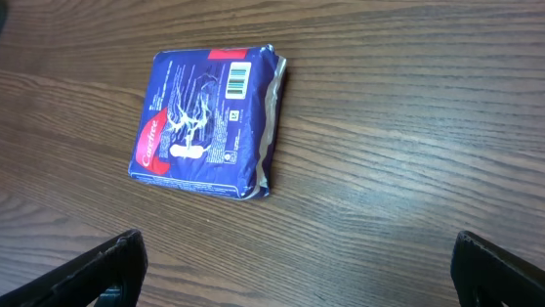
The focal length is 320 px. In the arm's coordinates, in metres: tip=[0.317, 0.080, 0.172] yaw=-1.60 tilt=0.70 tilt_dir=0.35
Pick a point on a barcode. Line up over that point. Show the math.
Barcode: pixel (239, 67)
Where the gripper would land: (362, 218)
Gap right in the picture ≈ -0.092 m
Gap up in the picture ≈ 0.122 m
Picture right, in the arm's axes = (cos(yaw), sin(yaw)) = (cos(-1.60), sin(-1.60)) = (-0.029, -1.000)
Picture up, in the arm's axes = (-sin(yaw), cos(yaw)) = (1.000, -0.029)
Move = gap right × picture right + gap up × picture up = -0.092 × (-0.029, -1.000) + 0.122 × (1.000, -0.029) = (0.125, 0.088) m
New position = tip + move = (0.317, 0.080) + (0.125, 0.088) = (0.442, 0.168) m
Distance to move = √(0.125² + 0.088²) = 0.153 m
Already lined up (within 0.02 m)? 0.153 ≥ 0.02, so no
